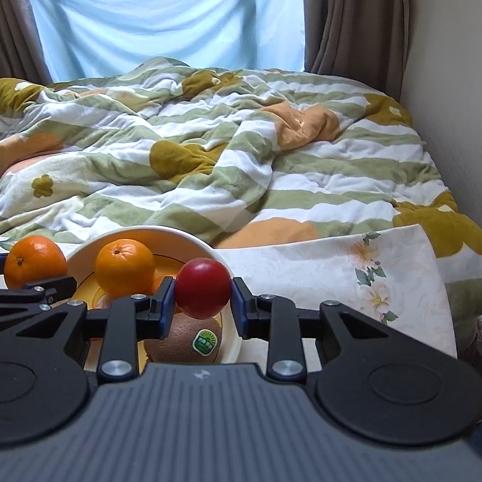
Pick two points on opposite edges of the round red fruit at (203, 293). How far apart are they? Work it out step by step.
True span ≈ 3.0 cm
Edge pixels: (203, 258), (203, 319)
Apparent span = 319 − 258 = 61 px
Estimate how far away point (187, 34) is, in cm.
115.8
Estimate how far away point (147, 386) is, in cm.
5.1
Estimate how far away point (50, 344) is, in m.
0.061
